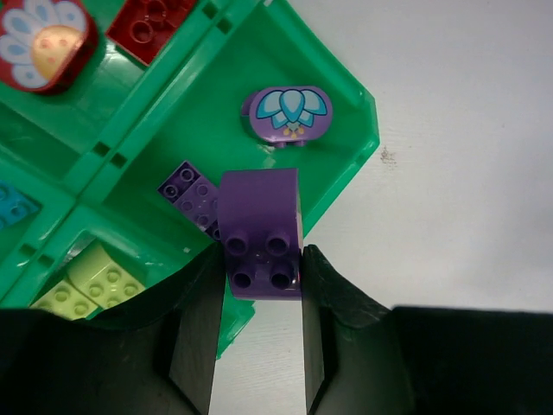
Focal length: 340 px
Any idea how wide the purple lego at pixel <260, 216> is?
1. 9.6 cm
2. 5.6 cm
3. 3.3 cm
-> 3
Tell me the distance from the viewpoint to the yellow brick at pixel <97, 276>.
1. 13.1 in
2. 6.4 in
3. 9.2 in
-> 3
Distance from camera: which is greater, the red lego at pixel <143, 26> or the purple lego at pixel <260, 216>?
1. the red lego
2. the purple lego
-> 1
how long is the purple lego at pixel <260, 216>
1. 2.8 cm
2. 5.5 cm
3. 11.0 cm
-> 2
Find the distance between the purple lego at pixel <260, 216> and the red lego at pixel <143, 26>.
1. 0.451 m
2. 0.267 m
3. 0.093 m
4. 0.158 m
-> 4
